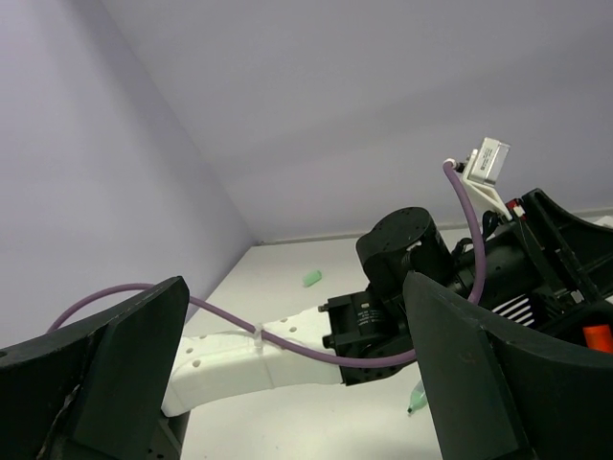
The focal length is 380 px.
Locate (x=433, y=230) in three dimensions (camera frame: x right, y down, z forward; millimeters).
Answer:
(101, -2, 306)

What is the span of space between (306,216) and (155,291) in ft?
3.06

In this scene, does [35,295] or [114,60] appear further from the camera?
[114,60]

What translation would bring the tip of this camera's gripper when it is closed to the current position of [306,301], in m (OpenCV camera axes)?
(0.000, 0.128, 0.672)

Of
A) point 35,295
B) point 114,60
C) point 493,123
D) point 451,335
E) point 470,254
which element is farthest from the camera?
point 114,60

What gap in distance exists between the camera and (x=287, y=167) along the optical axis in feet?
3.17

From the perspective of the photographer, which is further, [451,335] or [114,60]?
[114,60]

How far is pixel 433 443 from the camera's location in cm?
46.4

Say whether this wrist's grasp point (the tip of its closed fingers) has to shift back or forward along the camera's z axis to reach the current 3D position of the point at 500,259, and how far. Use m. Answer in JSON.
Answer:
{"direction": "forward", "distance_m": 0.166}

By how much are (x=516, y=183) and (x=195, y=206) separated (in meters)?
0.78

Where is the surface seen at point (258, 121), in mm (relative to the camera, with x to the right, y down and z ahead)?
(-122, -271, 917)

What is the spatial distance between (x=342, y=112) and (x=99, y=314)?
757 mm

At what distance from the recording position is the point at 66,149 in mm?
803

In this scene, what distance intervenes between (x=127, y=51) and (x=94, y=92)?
0.15m

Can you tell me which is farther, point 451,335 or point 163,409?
point 163,409

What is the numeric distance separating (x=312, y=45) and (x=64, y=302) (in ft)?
2.39

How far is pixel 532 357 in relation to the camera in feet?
0.22

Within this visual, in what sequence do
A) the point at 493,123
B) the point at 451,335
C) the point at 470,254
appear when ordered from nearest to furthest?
the point at 451,335 → the point at 470,254 → the point at 493,123

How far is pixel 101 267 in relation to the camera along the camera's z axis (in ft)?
2.77

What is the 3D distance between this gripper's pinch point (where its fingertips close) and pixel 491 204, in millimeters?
240

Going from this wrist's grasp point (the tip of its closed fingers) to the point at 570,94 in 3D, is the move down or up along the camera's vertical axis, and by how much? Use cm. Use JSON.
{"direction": "up", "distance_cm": 23.6}

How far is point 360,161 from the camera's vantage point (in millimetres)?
852

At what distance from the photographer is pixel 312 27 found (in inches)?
27.99

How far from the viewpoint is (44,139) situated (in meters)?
0.77

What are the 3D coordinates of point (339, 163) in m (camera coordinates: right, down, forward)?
(0.072, -0.162, 0.884)

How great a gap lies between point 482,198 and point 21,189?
0.83 meters

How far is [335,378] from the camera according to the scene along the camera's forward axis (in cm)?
35.1
